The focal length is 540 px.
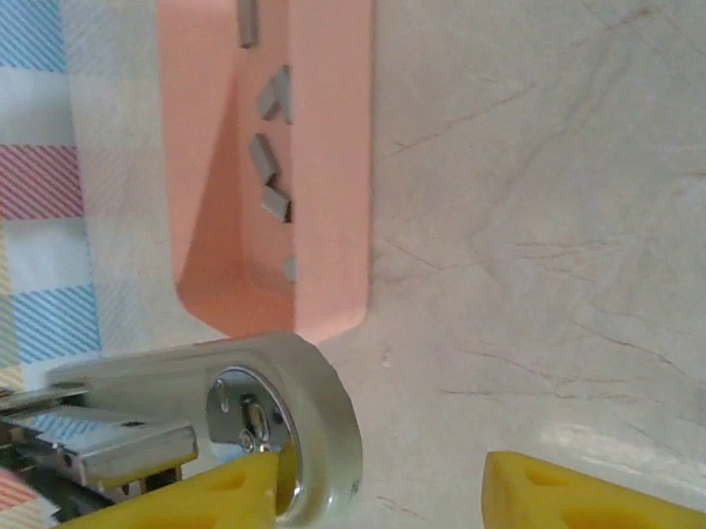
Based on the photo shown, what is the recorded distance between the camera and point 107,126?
0.52 metres

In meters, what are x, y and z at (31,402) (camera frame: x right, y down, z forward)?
(-0.089, 0.038, 0.150)

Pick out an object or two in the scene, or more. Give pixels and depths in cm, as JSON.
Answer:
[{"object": "tray", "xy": [334, 156], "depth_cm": 22.1}]

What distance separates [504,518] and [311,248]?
0.509 ft

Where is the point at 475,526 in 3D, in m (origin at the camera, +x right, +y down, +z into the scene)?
(0.049, 0.105, 0.207)

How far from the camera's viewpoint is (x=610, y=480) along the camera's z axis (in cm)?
16.0

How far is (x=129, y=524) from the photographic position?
0.07 m

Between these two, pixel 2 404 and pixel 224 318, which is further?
pixel 224 318

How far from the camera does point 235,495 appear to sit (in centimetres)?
7.4

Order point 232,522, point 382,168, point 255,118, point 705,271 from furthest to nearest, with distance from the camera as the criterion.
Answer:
point 255,118 > point 382,168 > point 705,271 > point 232,522

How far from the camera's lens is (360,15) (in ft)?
0.72

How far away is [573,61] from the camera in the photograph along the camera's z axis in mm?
157

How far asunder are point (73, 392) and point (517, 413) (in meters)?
0.14

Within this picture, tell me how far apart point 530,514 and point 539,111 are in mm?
134

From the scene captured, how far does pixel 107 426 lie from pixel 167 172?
0.674 ft

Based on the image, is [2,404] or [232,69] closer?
[2,404]

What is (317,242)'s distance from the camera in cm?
22.2

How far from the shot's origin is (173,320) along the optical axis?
1.455 feet
